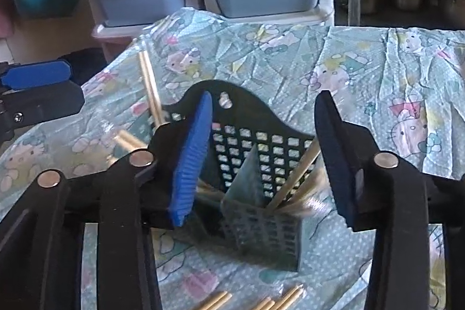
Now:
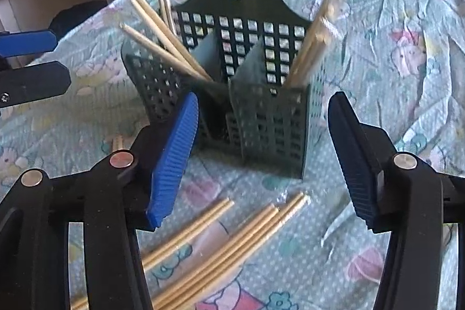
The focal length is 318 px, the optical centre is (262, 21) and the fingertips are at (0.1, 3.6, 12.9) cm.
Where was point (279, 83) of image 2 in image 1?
[274, 183]
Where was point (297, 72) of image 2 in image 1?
[294, 191]
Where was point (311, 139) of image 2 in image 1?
[307, 231]
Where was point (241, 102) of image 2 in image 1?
[235, 207]
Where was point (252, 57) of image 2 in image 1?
[247, 164]
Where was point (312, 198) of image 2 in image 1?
[307, 290]
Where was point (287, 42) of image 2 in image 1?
[282, 150]
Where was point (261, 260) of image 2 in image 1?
out of view
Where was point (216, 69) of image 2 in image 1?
[212, 175]
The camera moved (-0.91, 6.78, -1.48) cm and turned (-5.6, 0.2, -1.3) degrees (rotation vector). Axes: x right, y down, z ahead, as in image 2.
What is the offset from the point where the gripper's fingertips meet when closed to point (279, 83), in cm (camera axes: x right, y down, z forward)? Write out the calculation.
Same point in image 1: (274, 183)
Lens distortion: too large to triangulate
Depth ≈ 30.8 cm
Right of the camera = (x - centre x) × depth / focal length = (279 - 262) × 30.8 / 318 = 1.6 cm
Down from the camera = (y - centre y) × depth / focal length = (83 - 21) × 30.8 / 318 = 6.0 cm
Offset = (right, down, depth) - fingertips = (1.6, 6.0, 30.8) - (0.1, 3.6, 12.9) = (1.5, 2.4, 17.9) cm
Would the fingertips close on that exact spot? no
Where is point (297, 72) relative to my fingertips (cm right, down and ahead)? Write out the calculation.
Same point in image 1: (294, 191)
Lens distortion: too large to triangulate
Depth ≈ 20.3 cm
Right of the camera = (x - centre x) × depth / focal length = (297 - 262) × 20.3 / 318 = 2.2 cm
Down from the camera = (y - centre y) × depth / focal length = (72 - 21) × 20.3 / 318 = 3.3 cm
Offset = (right, down, depth) - fingertips = (2.2, 3.3, 20.3) - (0.1, 3.6, 12.9) = (2.1, -0.3, 7.4) cm
Would the fingertips close on that exact spot? no
